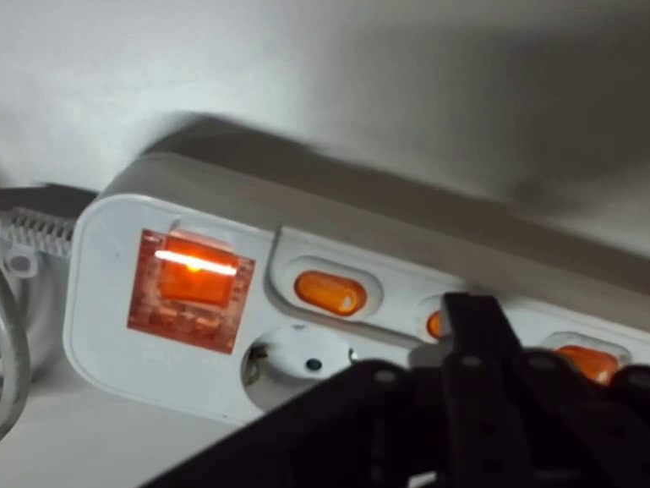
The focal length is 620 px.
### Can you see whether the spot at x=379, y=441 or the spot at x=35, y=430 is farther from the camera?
the spot at x=35, y=430

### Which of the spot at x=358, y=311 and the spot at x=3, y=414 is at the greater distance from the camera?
the spot at x=3, y=414

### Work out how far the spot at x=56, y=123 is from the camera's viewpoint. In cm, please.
20.4 centimetres

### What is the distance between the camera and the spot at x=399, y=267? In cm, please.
18.1 centimetres

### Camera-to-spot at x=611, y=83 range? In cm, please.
18.5 centimetres

